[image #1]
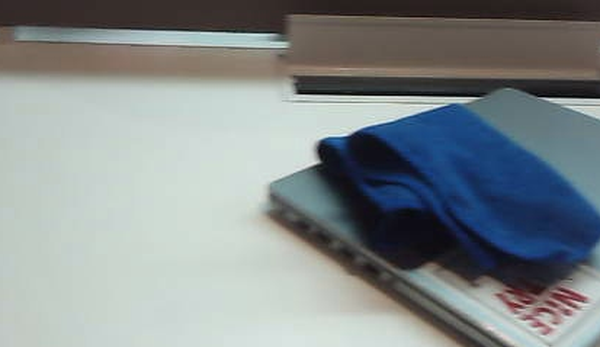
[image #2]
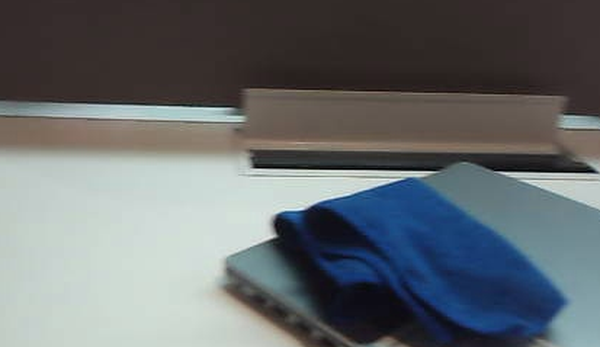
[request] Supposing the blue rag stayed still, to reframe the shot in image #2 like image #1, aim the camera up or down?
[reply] down
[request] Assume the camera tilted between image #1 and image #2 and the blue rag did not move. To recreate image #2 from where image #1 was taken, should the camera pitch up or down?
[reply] up
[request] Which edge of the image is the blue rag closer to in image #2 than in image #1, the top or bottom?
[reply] bottom
